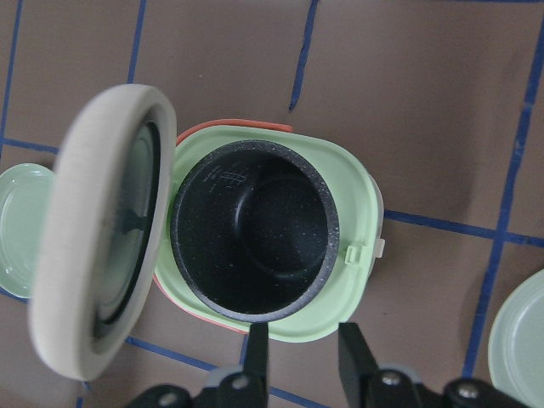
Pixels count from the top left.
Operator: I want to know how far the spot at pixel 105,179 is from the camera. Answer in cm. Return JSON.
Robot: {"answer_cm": 20.5}
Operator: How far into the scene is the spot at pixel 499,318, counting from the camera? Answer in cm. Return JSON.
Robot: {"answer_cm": 38.4}
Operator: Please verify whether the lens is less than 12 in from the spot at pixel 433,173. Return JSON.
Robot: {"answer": false}
